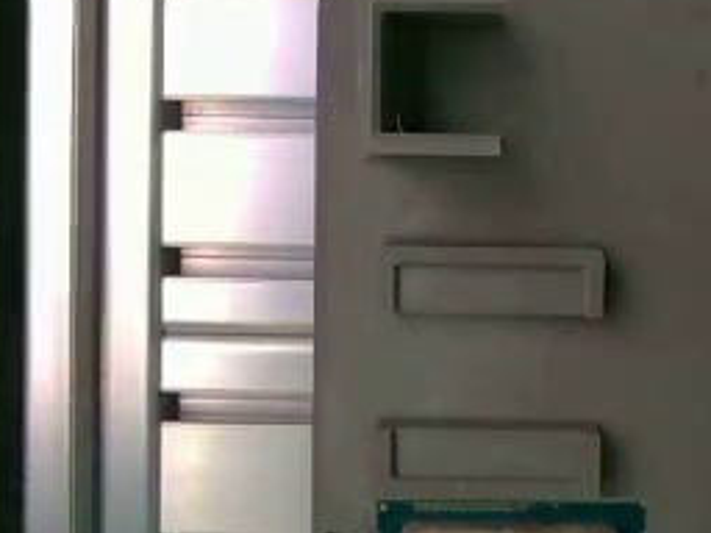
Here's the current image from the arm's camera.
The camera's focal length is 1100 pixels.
Operator: Camera distance of the surface at 81,90?
Robot: 302 mm
Operator: Checking: how far is the grey plastic fixture plate seen at 670,390 from my camera right now?
Robot: 291 mm
Operator: For this image, determine the depth of the surface at 451,226.
Robot: 291 mm
Operator: Give me the range from the camera to the surface at 34,387.
Robot: 313 mm
